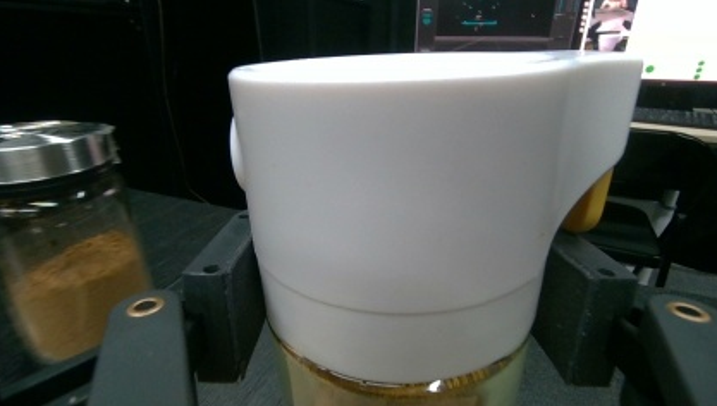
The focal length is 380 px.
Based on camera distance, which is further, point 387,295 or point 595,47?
point 595,47

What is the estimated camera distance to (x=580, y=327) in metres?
0.071

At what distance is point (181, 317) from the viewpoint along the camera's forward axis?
0.207 ft

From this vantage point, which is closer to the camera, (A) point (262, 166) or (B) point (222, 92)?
(A) point (262, 166)

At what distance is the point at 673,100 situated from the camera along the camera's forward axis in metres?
1.629

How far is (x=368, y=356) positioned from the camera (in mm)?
65

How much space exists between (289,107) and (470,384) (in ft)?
0.190

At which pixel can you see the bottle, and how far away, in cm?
(423, 222), 5.4 cm

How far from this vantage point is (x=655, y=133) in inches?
48.05

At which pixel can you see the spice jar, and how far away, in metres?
(62,255), 0.154 metres

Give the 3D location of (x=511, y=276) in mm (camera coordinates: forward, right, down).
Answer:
(63, 26, 12)

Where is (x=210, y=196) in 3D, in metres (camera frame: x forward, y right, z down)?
(1.282, -0.509, -0.021)

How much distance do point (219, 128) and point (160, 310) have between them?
1.222 m

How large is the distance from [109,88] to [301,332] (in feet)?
4.319

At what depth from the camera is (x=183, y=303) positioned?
69 millimetres

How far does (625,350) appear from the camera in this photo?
67 mm

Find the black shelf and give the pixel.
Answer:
(188, 226)

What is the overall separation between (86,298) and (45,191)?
0.049 metres

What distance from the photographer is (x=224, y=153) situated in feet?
4.012
